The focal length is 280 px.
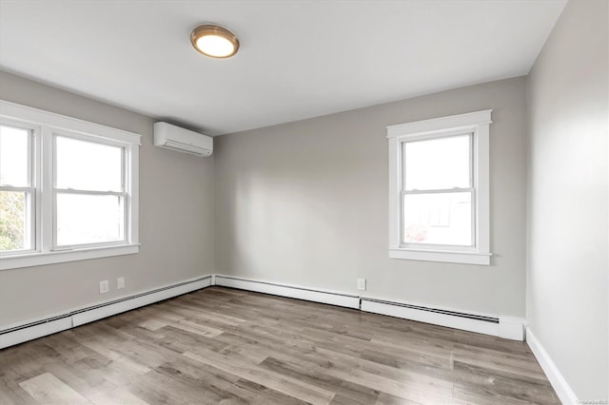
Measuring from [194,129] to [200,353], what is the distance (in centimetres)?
324

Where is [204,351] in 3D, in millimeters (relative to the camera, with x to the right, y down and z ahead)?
(-874, 1296, 2402)

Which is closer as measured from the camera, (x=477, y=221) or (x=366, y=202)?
(x=477, y=221)

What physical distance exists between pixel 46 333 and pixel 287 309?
7.98 ft

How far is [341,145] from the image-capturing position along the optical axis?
3.59 meters

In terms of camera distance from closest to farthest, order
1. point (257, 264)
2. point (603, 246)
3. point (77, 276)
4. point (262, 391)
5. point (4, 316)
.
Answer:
point (603, 246) < point (262, 391) < point (4, 316) < point (77, 276) < point (257, 264)

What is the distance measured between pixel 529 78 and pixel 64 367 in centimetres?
466

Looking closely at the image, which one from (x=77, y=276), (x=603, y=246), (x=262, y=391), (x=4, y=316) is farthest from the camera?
(x=77, y=276)

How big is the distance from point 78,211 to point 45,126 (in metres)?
0.93

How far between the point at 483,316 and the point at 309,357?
181 cm

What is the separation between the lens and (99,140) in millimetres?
3266

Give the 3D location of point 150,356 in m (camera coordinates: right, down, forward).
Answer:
(-1.29, 1.29, 2.31)

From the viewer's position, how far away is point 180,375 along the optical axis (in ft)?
6.75

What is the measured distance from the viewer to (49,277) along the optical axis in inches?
109

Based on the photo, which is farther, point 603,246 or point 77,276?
point 77,276

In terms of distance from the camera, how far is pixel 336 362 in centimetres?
221

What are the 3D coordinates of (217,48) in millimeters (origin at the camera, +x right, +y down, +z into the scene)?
(-667, -1177, 2113)

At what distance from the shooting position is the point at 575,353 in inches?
63.0

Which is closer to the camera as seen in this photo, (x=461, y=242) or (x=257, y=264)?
(x=461, y=242)

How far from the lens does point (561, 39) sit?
180cm

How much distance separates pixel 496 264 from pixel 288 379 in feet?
7.36

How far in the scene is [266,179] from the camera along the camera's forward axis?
4191 millimetres

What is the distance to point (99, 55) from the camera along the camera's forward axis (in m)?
2.26
